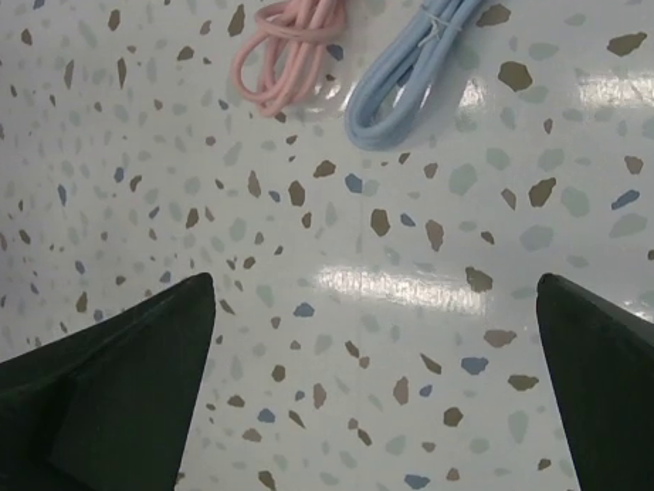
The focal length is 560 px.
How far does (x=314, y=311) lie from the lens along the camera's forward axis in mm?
427

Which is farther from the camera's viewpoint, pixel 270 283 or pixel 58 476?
pixel 270 283

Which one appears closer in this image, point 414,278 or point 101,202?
point 414,278

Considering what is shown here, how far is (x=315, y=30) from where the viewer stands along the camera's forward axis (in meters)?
0.35

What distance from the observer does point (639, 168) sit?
289 mm

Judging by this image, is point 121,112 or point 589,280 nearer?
point 589,280

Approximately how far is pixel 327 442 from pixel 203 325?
0.33 m

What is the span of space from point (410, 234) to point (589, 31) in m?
0.16

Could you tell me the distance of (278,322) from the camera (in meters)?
0.45

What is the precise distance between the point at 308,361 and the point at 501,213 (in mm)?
191

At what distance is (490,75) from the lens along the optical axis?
12.81 inches

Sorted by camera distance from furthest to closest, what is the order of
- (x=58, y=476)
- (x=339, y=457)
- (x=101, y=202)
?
(x=101, y=202) → (x=339, y=457) → (x=58, y=476)

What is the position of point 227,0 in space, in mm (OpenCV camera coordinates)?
(-75, -187, 424)

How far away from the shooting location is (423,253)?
1.211 feet

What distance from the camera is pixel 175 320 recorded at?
0.409 ft

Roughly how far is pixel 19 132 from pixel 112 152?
14.8cm

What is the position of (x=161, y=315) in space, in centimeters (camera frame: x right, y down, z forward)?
(-3.4, 1.4, 11.8)

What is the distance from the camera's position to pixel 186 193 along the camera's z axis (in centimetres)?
48.0

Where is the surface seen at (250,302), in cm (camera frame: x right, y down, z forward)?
(-6.1, 4.6, 46.0)

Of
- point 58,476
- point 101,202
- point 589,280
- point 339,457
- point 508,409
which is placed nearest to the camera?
point 58,476

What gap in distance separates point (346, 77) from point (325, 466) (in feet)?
0.97

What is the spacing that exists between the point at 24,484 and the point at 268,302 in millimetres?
374

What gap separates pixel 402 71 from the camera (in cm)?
34.7
